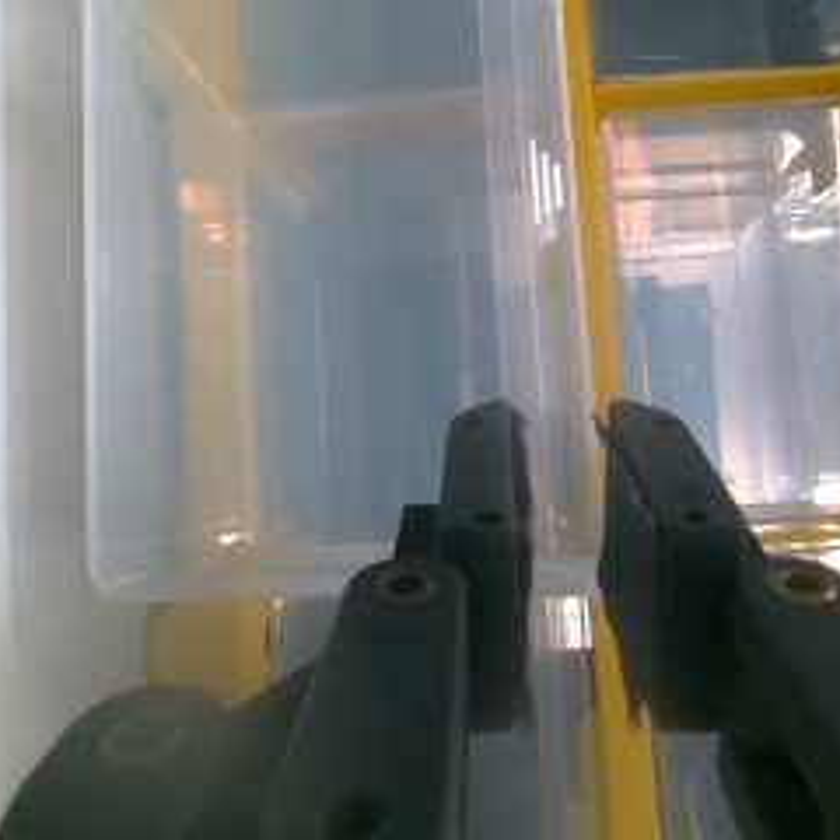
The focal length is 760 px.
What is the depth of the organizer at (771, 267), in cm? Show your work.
Physical span ≈ 11.1 cm
Opposite edges: (753, 109), (801, 515)
Span in the image = √((801 - 753)² + (515 - 109)²) = 409 px
Depth = focal length · physical span / span in the image = 760 · 11.1 / 409 = 20.6 cm
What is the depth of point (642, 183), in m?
0.206
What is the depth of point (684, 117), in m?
0.207
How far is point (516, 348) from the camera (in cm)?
9.3
